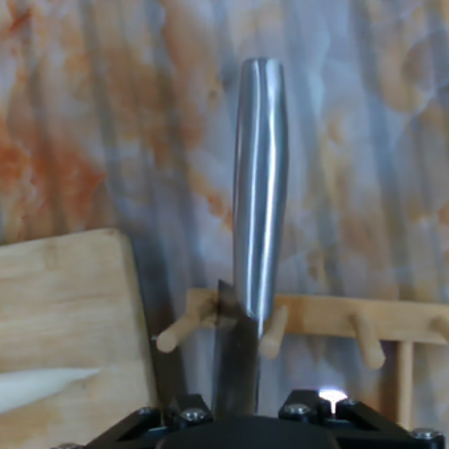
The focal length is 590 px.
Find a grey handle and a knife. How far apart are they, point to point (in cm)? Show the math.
Grey handle: at (262, 116), depth ~ 26.2 cm
Knife: at (243, 299), depth ~ 26.9 cm
Offset in the image plane ~ 8.1 cm
Depth offset = 26.9 - 26.2 = 0.7 cm
Distance = sqrt(offset in the image plane**2 + depth offset**2) = sqrt(8.1**2 + 0.7**2) = 8.1 cm
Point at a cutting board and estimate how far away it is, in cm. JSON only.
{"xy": [27, 305], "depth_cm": 35.4}
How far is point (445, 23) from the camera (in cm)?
33.8
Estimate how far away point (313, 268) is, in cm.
35.2
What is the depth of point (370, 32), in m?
0.34
